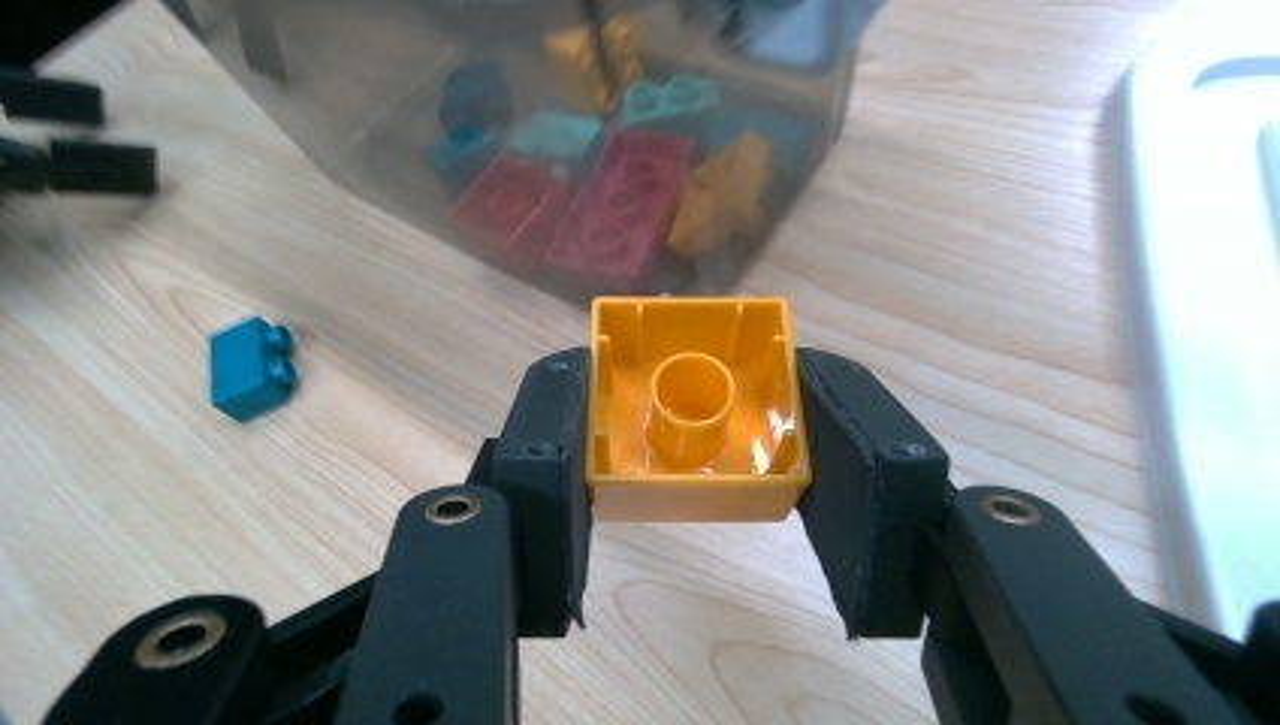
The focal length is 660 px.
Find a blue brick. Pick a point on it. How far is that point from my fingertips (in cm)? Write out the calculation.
Where the fingertips would meet: at (690, 400), depth ~ 11.2 cm
Blue brick: at (252, 364), depth ~ 22.3 cm
Ahead = object depth - fingertip depth = 22.3 - 11.2 = 11.1 cm
Right of the fingertips ~ -14.1 cm
Down from the fingertips ~ -0.6 cm
Straight-line distance = sqrt(ahead**2 + right**2 + down**2) = sqrt(11.1**2 + (-14.1)**2 + (-0.6)**2) = 18.0 cm
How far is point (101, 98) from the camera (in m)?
0.352
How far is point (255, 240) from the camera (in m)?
0.279
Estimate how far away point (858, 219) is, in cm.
22.1
